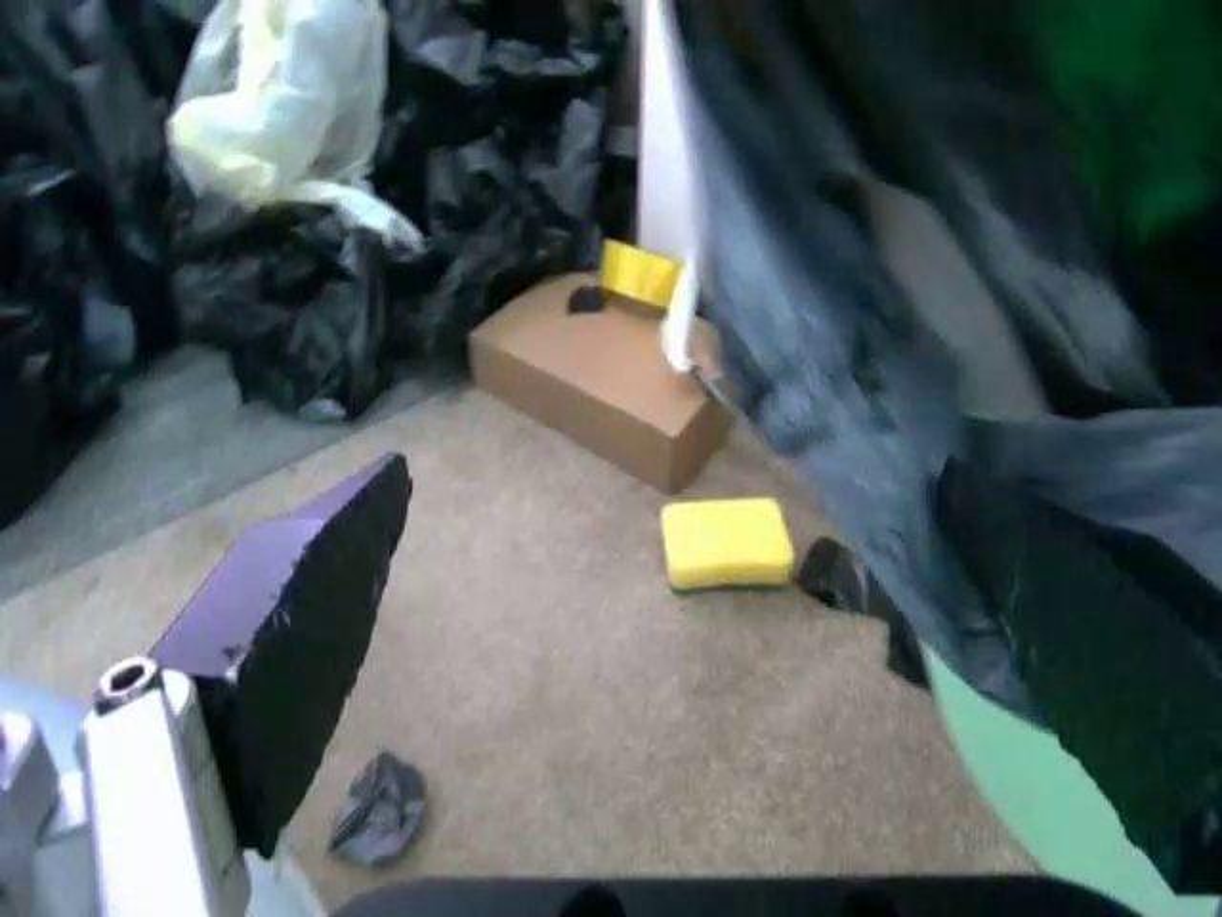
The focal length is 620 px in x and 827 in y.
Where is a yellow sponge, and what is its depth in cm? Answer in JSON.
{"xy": [722, 543], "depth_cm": 55.9}
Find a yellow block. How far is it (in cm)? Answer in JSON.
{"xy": [642, 276], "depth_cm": 75.0}
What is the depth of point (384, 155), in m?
0.886
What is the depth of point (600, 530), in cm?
61.1
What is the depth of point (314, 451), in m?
0.698
